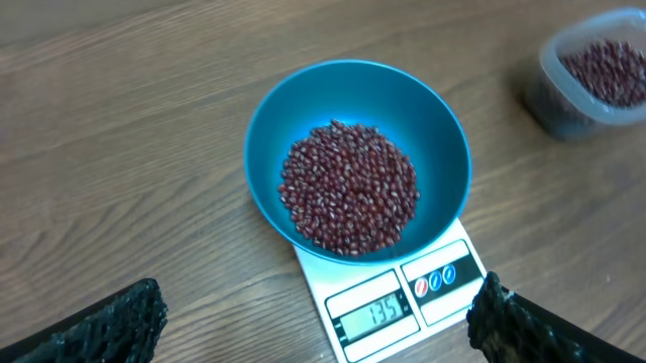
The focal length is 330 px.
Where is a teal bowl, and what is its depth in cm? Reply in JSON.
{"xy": [353, 91], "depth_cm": 29.4}
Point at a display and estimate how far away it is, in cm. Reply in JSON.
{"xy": [368, 318], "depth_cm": 27.5}
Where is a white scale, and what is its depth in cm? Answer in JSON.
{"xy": [389, 304], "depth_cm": 28.0}
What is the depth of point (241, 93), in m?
0.379
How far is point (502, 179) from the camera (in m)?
0.352
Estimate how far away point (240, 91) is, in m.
0.380
